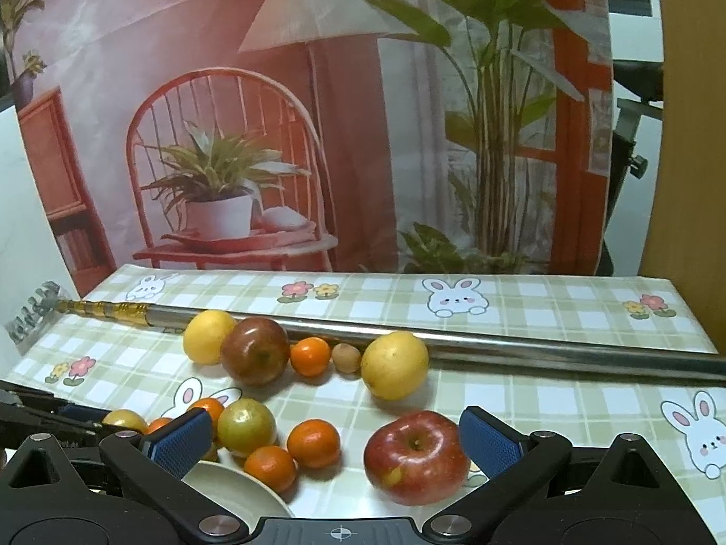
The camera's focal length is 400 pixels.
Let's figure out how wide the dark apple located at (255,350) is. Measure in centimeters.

6.3

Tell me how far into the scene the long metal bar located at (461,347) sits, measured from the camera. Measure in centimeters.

34.2

